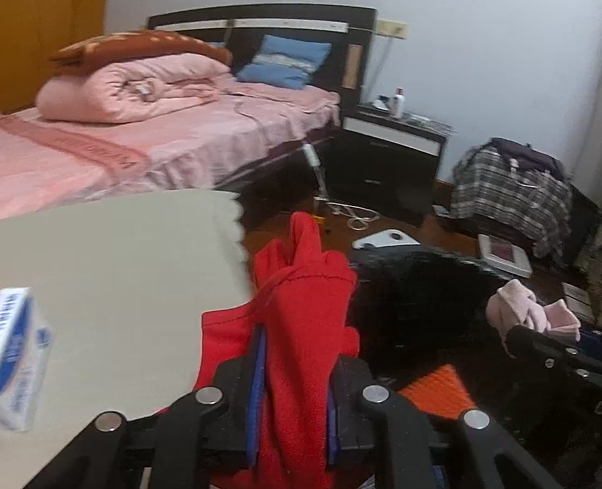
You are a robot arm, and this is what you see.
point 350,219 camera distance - 1.52 m
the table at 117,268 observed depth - 0.31 m
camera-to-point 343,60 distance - 1.63 m
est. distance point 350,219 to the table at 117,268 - 1.29 m
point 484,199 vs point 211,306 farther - point 484,199
